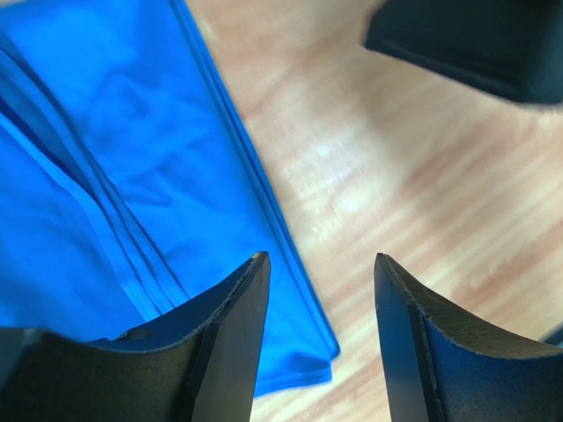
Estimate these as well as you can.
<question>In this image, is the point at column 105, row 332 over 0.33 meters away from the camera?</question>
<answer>No</answer>
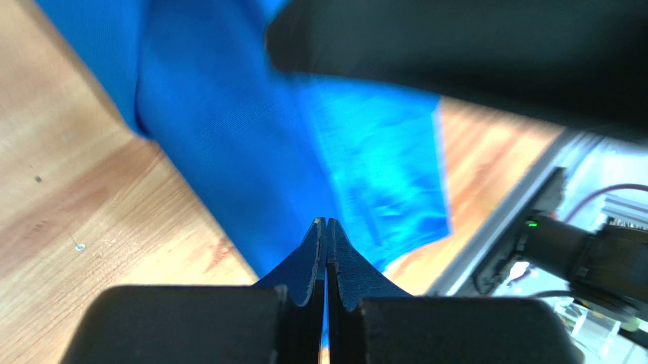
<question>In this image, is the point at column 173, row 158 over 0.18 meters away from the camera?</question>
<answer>No</answer>
